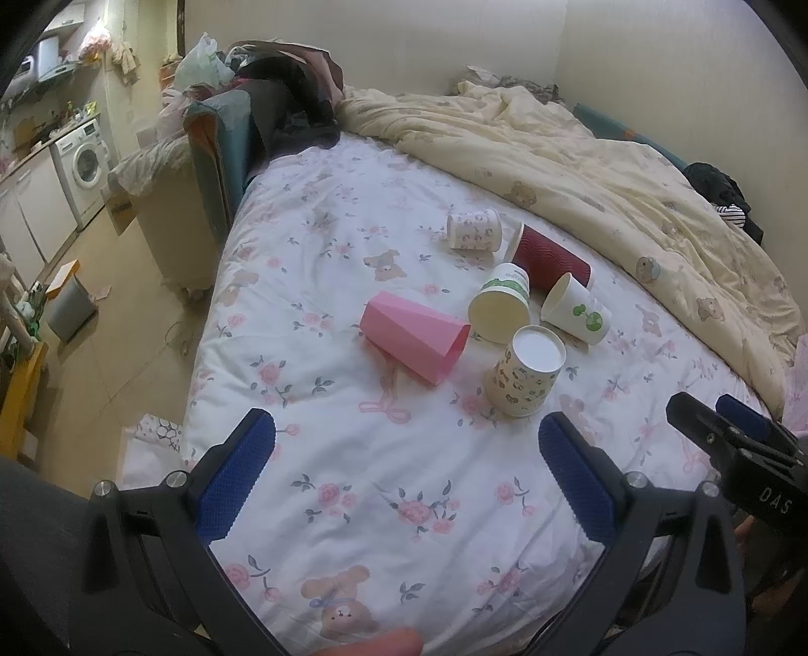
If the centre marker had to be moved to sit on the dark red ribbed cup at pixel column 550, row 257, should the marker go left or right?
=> right
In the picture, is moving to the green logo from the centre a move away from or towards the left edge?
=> away from
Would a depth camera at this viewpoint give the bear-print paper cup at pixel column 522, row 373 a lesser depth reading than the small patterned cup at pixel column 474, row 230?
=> yes
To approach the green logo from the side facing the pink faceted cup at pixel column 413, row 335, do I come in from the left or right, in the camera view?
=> left
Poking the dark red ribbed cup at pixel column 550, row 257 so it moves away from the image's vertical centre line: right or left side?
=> left
